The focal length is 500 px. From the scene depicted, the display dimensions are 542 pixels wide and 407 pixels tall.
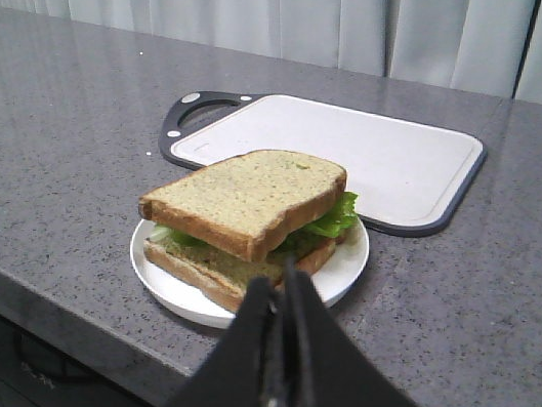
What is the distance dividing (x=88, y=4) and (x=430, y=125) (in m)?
0.836

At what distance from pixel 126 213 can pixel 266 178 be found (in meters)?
0.151

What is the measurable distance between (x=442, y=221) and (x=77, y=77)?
61.9cm

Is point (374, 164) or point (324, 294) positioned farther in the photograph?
point (374, 164)

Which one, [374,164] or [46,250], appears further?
[374,164]

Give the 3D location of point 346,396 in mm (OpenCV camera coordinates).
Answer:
(10, 26, 70)

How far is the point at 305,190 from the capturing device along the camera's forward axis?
0.364m

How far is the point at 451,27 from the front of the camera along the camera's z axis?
0.745m

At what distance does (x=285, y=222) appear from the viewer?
1.089ft

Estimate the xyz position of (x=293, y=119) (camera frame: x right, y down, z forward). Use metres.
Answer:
(0.029, -0.108, 0.643)

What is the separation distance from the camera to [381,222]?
43.7 centimetres

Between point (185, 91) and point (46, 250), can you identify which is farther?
point (185, 91)

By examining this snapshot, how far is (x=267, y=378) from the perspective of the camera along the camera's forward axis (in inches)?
3.14

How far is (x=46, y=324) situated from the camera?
1.270ft

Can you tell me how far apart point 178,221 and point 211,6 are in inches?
27.99

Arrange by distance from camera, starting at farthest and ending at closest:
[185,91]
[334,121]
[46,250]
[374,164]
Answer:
[185,91]
[334,121]
[374,164]
[46,250]

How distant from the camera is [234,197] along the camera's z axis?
36.0 centimetres

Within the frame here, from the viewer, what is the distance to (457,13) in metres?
0.732

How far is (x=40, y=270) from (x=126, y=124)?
288 millimetres

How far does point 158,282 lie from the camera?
37.3cm

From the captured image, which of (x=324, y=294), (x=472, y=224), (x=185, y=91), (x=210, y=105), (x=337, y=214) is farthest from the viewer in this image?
(x=185, y=91)

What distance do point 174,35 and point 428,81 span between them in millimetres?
524

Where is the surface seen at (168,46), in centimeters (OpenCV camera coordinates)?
(-19.8, -30.4, 96.5)
